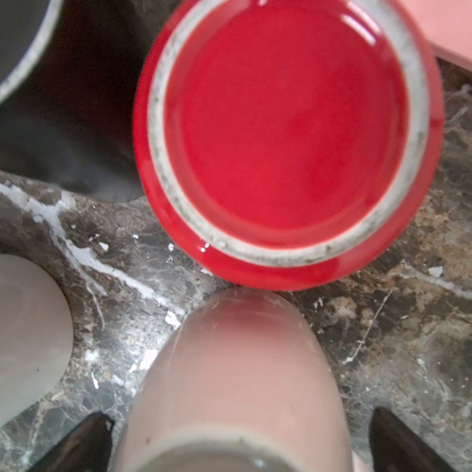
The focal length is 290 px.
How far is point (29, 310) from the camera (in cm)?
14.3
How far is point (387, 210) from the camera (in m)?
0.072
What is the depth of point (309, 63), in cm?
7.4
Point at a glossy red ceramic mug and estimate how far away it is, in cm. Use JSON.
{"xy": [288, 136], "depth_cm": 7.6}
